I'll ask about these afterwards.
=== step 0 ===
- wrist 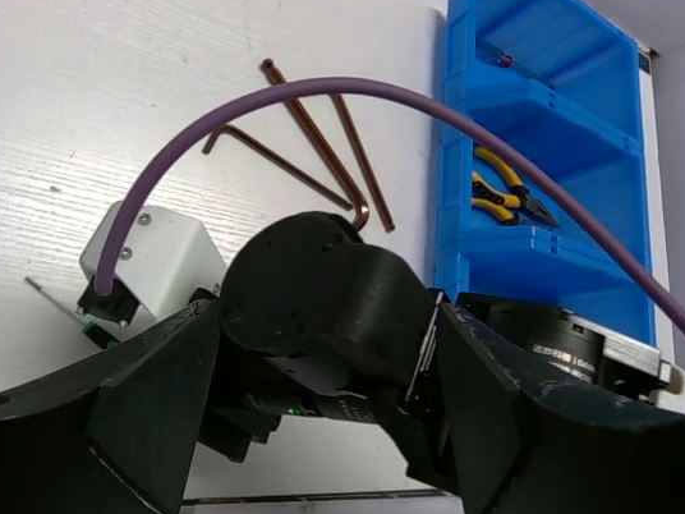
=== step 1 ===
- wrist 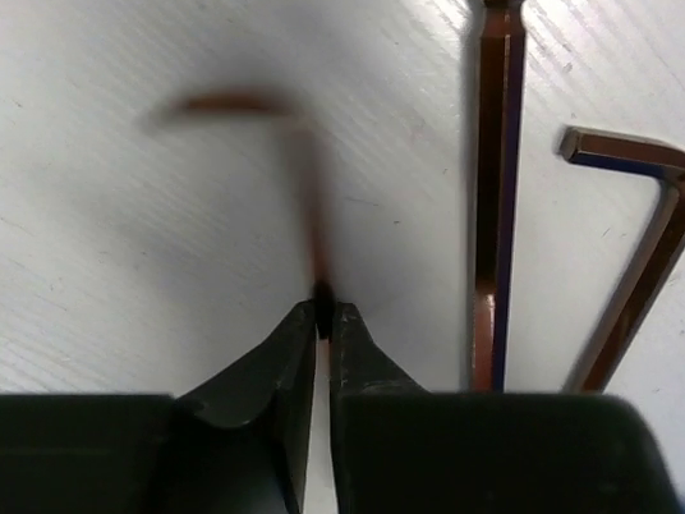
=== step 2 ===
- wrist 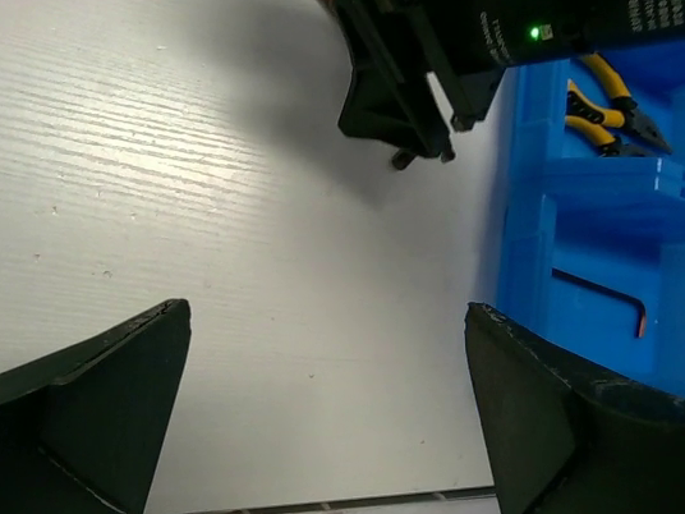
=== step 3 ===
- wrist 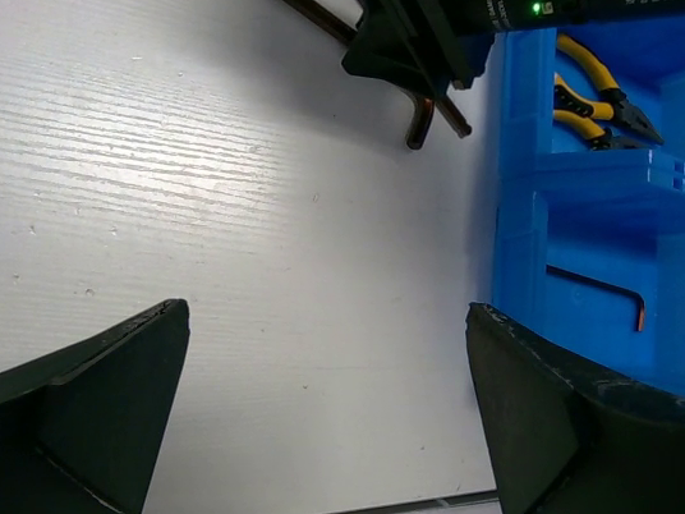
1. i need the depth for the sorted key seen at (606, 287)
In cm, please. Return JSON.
{"estimate_cm": 44.2}
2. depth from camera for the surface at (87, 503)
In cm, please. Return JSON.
{"estimate_cm": 9.4}
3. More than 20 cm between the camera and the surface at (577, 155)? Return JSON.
{"estimate": true}
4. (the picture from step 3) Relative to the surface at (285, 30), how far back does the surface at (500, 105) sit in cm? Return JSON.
{"estimate_cm": 8.0}
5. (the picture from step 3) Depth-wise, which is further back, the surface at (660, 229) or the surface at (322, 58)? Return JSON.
{"estimate": "surface at (660, 229)"}
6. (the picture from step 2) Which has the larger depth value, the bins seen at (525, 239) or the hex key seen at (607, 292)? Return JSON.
{"estimate": "hex key"}
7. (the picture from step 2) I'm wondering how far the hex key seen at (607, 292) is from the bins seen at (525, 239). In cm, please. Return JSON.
{"estimate_cm": 15.0}
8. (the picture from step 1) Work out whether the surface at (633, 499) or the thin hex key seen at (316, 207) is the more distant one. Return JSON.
{"estimate": "thin hex key seen at (316, 207)"}
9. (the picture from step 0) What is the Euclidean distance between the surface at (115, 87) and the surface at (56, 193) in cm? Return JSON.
{"estimate_cm": 9.7}
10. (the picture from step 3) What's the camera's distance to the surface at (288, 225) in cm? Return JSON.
{"estimate_cm": 31.5}
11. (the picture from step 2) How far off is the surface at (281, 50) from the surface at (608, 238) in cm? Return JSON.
{"estimate_cm": 32.5}
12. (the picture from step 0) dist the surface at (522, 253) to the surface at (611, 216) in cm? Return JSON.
{"estimate_cm": 20.4}
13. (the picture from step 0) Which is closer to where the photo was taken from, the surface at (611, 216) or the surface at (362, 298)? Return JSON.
{"estimate": "surface at (362, 298)"}
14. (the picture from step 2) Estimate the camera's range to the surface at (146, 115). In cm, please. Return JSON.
{"estimate_cm": 28.1}
